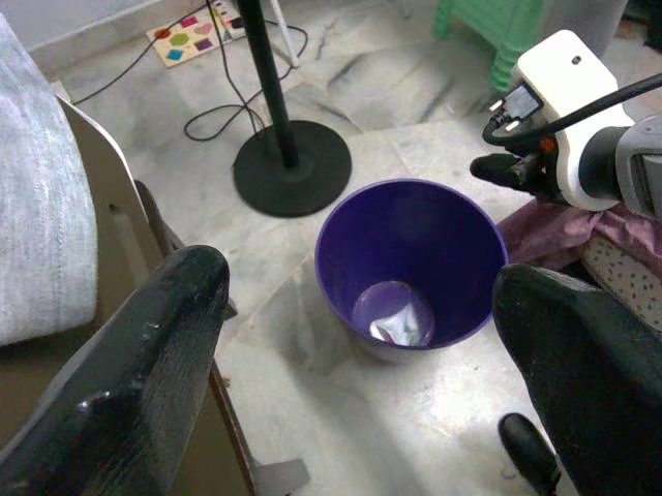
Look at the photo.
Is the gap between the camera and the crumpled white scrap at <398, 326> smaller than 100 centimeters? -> yes
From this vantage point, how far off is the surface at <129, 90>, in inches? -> 45.5 inches
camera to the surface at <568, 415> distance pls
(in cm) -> 7.4 centimeters
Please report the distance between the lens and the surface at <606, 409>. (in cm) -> 6.5 centimeters
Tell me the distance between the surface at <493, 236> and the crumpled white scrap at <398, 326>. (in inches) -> 11.7 inches
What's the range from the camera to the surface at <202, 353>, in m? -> 0.085 meters
